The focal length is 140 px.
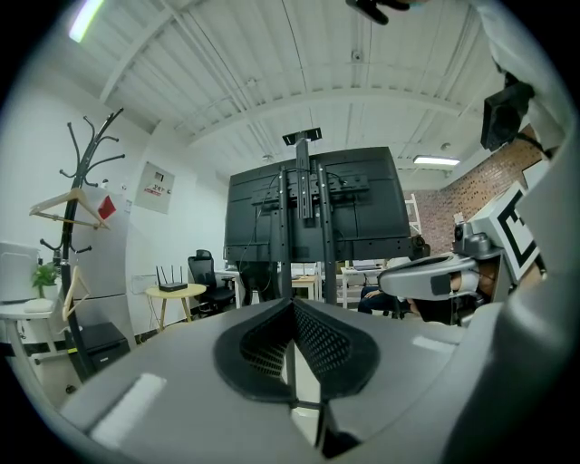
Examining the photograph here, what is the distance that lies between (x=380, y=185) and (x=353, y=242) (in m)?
0.36

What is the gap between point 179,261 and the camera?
1609 mm

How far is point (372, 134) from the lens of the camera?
179.9cm

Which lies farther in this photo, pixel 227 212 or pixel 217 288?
pixel 217 288

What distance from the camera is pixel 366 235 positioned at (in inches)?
25.19

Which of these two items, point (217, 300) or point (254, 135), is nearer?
point (217, 300)

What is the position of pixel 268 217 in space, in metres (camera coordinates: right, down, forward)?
(-0.127, -0.101, 0.840)

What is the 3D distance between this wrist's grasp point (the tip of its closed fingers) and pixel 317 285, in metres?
2.28

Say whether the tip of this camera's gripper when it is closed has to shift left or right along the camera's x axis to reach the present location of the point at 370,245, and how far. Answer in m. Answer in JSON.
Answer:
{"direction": "right", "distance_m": 0.388}

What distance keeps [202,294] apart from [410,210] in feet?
12.79

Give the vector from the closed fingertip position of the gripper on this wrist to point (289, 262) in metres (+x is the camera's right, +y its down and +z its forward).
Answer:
(-0.006, 0.084, 0.521)

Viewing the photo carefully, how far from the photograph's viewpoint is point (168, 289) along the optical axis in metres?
0.92

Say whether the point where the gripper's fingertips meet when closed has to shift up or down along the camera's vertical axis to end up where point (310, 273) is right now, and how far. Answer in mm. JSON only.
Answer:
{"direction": "down", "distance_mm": 443}

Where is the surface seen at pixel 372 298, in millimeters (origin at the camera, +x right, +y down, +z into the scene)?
(849, 672, 1198)

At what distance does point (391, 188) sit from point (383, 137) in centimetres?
215.0

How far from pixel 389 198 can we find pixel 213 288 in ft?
8.27

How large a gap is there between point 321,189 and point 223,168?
285.2 centimetres

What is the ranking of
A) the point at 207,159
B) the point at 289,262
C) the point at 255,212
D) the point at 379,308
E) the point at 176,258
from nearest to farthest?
the point at 289,262 < the point at 255,212 < the point at 379,308 < the point at 176,258 < the point at 207,159

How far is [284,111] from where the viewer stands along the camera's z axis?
1.37 m

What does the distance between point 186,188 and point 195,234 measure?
2.383 ft

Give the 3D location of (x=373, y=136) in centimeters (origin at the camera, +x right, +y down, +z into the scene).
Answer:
(145.5, -166.6, 183.6)

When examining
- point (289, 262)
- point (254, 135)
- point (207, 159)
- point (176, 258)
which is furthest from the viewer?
point (207, 159)

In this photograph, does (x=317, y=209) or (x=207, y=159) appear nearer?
(x=317, y=209)

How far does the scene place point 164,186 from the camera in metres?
1.39

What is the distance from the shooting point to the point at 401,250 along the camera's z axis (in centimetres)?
55.8

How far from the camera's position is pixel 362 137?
6.246ft

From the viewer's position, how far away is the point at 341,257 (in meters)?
0.65
